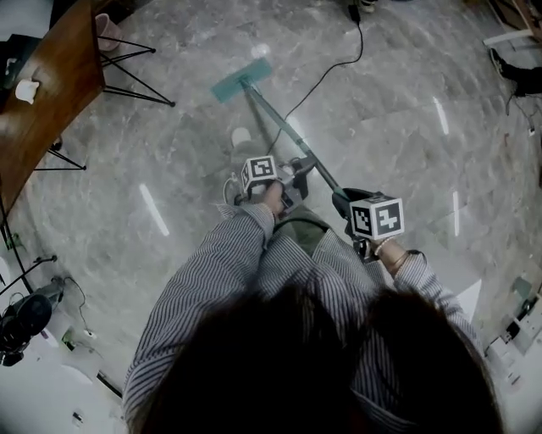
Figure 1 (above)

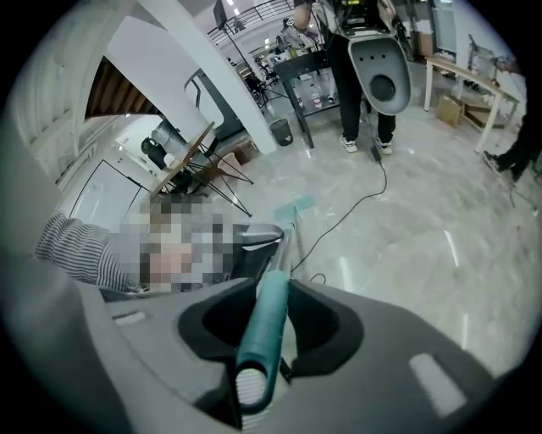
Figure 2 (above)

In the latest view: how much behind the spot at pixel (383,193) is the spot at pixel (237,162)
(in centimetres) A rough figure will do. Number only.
85
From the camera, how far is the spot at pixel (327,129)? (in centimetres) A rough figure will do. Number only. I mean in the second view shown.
131
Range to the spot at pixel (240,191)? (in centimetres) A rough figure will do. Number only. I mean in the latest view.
146
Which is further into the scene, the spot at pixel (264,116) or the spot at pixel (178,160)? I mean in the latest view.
spot at pixel (264,116)
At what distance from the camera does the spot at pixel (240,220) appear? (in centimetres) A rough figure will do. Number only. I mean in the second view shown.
124
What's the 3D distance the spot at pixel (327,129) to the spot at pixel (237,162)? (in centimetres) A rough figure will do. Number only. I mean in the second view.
120
